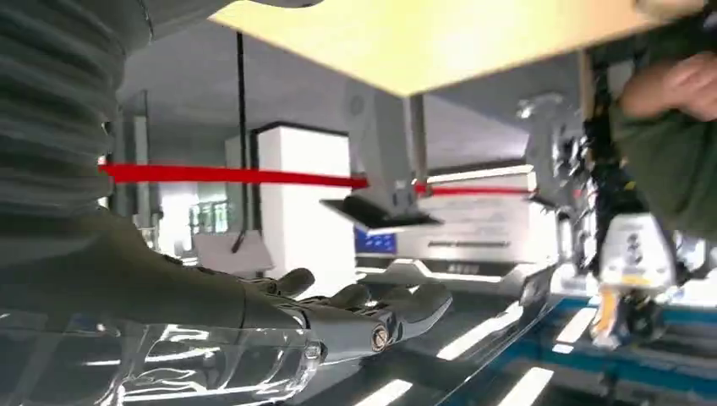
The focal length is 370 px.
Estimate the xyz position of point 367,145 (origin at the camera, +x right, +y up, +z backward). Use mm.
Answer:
(35, 263, -1574)

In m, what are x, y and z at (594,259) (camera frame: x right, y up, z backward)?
(1.186, -0.267, -1.826)

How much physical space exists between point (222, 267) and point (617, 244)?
5.869 ft

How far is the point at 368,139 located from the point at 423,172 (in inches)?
29.85

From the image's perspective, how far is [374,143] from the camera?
1.538 metres

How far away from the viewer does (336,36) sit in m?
0.455

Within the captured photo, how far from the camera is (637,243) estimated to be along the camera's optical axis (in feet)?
5.477

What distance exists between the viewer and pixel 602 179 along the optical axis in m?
1.762

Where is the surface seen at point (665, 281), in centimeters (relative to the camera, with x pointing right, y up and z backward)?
(136.8, -33.5, -161.4)

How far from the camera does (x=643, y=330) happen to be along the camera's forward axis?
1784 mm

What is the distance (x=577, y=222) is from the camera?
189.9 centimetres

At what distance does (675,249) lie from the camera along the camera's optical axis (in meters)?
1.611

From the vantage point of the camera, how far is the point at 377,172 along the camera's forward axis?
5.086 ft

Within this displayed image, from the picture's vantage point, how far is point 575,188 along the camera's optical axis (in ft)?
6.263
